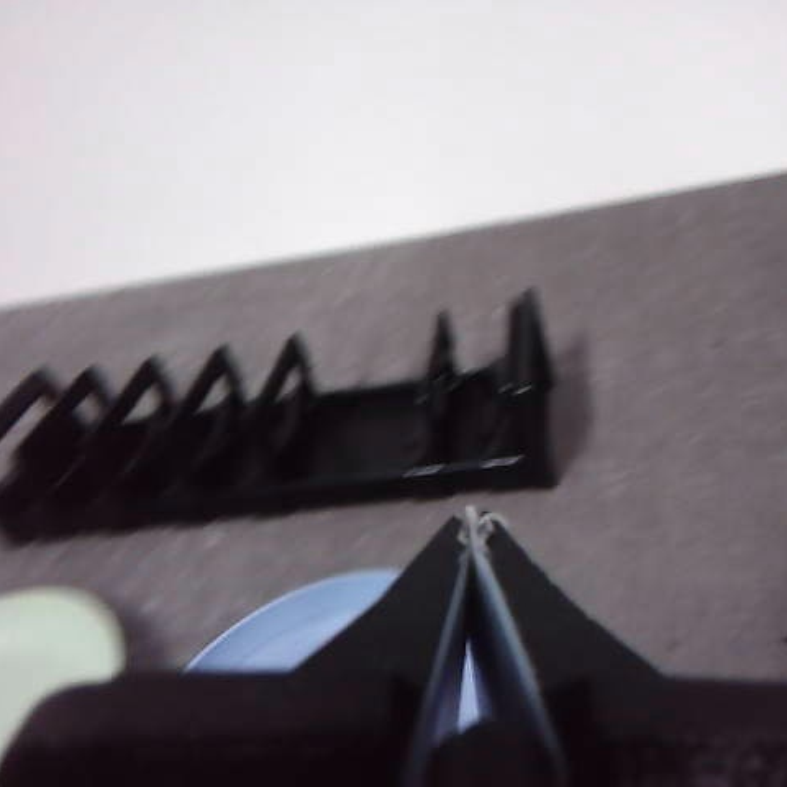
Operator: How far is the blue plate at <310, 623> beyond where the jaws currently end, along the gripper axis?
[A] 45 cm
[B] 21 cm
Robot: B
Operator: How far is the rack at <271, 430> beyond where the jaws currently end, along the gripper axis?
[A] 27 cm
[B] 38 cm
Robot: B
Operator: The blue plate at <310, 623> is on the left or the right of the end effector?
[A] right
[B] left
Robot: B
Operator: How far up or down in the gripper frame must the TCP shift to be aligned with the blue plate at <310, 623>?
[A] up: 19 cm
[B] down: 19 cm
Robot: B
Operator: How far apart sideways are the gripper tips and the rack at <271, 430>, and in what direction?
[A] left: 15 cm
[B] right: 15 cm
Robot: A
